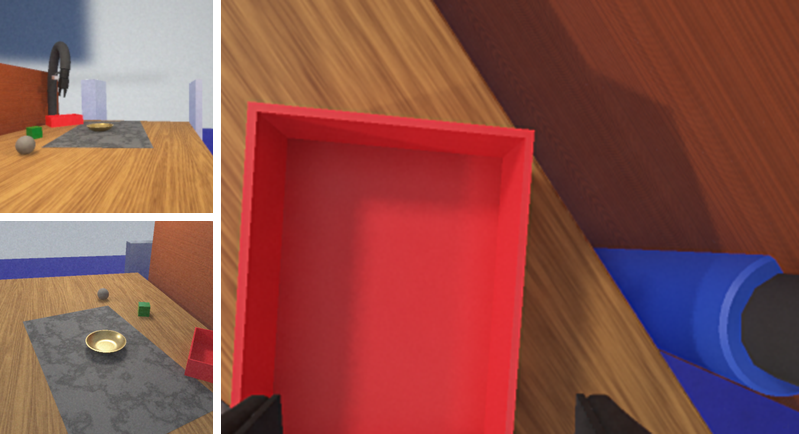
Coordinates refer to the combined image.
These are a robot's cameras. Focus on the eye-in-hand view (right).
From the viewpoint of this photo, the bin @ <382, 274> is 26.6 centimetres away.
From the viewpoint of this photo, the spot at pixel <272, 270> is 23.9 centimetres away.
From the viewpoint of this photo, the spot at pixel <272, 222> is 23.5 centimetres away.
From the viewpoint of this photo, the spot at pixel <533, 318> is 28.8 centimetres away.
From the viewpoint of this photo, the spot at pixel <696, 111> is 28.5 centimetres away.
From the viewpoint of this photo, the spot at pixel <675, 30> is 26.4 centimetres away.
